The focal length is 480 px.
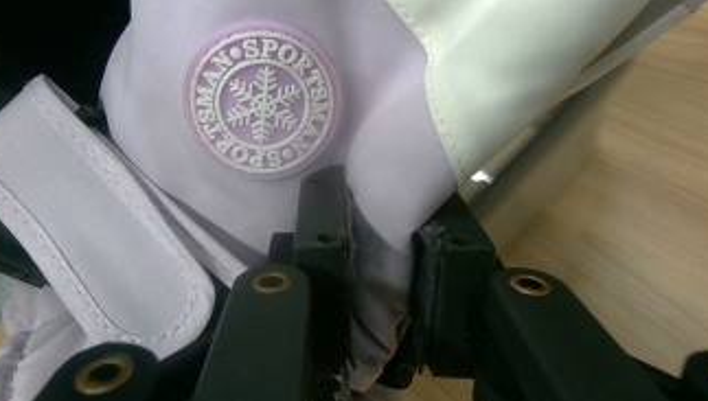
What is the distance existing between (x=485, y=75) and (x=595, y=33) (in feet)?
0.059

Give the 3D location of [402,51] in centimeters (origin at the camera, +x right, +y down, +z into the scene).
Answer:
(0.9, -2.7, 8.7)

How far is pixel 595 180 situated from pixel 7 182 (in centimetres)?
25.7

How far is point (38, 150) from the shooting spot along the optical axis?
0.090 meters

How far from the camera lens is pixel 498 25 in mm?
80

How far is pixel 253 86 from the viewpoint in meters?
0.085

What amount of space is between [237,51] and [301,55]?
0.011 metres

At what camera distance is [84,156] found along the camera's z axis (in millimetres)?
90

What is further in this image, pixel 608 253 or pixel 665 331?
pixel 608 253

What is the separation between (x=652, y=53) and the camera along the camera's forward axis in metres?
0.283

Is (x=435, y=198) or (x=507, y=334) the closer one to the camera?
(x=507, y=334)

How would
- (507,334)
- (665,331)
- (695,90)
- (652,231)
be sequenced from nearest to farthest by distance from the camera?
(507,334) < (665,331) < (652,231) < (695,90)

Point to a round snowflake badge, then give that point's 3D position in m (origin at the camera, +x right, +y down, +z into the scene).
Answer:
(261, 104), at (-0.017, -0.018, 0.086)

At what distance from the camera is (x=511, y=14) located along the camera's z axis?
0.258 ft

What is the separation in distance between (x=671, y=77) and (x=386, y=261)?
0.261 metres

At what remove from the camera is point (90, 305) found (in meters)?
0.086

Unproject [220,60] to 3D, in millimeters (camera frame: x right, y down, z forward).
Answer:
(-24, -25, 83)

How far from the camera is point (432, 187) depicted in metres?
0.086
